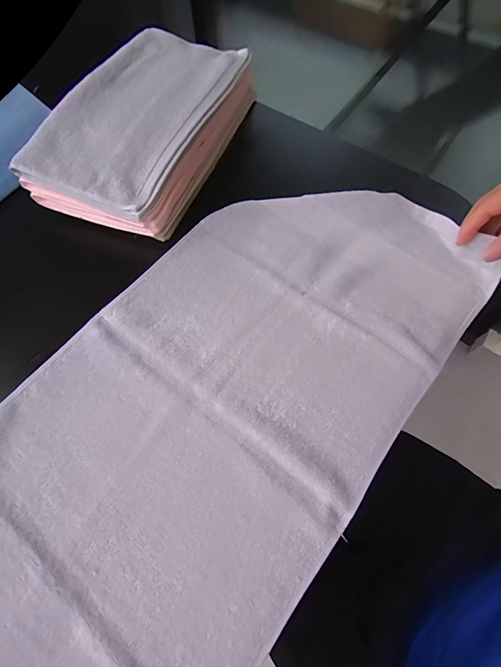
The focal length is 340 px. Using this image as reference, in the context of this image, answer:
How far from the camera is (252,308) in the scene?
1.264 ft

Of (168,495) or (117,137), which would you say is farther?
(117,137)

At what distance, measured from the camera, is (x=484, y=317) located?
1.129 meters

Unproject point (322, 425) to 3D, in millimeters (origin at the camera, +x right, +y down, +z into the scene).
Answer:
(70, 90, 330)

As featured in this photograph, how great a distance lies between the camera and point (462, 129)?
1509 mm

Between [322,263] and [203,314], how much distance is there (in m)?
0.156

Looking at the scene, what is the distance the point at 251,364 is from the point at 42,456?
220mm

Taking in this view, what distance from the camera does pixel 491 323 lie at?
1.126 metres

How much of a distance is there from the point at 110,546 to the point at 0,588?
8.7 cm

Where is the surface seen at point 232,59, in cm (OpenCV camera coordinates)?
(-2.6, -40.2, 48.9)

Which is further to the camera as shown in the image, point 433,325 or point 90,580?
point 433,325

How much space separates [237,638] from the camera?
0.866 feet

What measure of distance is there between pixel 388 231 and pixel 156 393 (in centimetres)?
34.1

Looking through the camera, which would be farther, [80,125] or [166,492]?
[80,125]

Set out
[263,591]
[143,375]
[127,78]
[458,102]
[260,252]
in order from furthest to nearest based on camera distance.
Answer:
[458,102] > [127,78] > [260,252] > [143,375] > [263,591]

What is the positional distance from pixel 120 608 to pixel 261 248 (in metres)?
0.376

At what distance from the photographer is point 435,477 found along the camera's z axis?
0.506m

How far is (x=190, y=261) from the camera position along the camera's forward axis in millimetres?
415

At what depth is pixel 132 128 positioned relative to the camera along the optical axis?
1.393ft

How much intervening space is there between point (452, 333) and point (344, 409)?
15.2 cm

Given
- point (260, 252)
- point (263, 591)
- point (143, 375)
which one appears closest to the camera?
point (263, 591)

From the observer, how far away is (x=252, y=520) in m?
0.295

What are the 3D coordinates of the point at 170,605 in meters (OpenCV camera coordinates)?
(-0.064, 0.218, 0.273)
